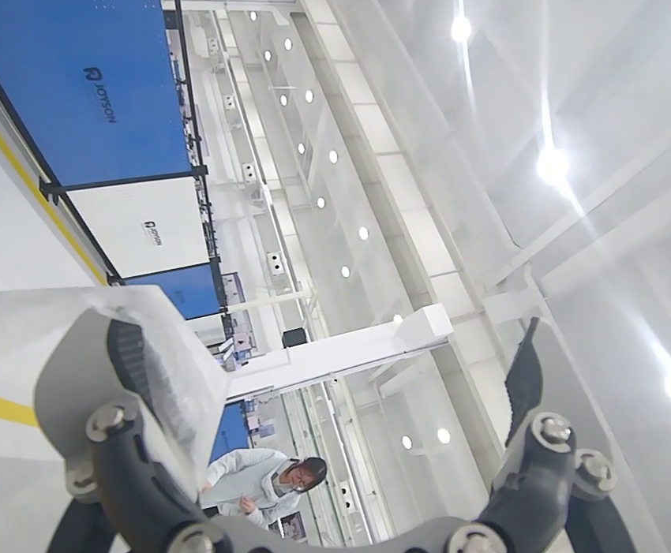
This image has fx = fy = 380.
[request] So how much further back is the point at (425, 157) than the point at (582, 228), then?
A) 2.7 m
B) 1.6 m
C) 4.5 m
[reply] B
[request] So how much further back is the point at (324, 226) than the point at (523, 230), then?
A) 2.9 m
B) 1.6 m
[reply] A
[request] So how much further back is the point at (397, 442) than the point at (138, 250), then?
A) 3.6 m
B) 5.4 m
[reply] A
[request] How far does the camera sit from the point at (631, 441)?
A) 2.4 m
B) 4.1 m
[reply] B
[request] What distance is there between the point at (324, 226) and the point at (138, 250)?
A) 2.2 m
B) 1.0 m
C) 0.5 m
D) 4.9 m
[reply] D
